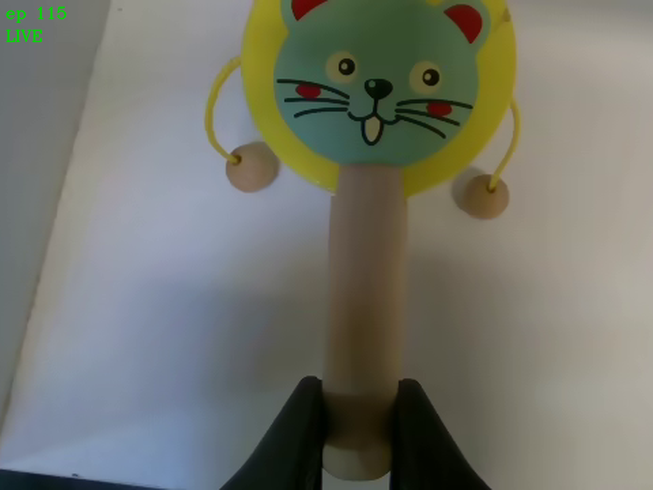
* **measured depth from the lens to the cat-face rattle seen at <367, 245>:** 8.8 cm.
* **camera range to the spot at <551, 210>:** 12.0 cm.
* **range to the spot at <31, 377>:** 11.4 cm.
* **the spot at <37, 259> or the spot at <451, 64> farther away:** The spot at <37, 259>.
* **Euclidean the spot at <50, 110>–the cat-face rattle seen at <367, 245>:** 9.1 cm.
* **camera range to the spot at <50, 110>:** 11.9 cm.
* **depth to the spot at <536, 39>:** 12.9 cm.
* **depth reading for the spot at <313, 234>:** 12.0 cm.
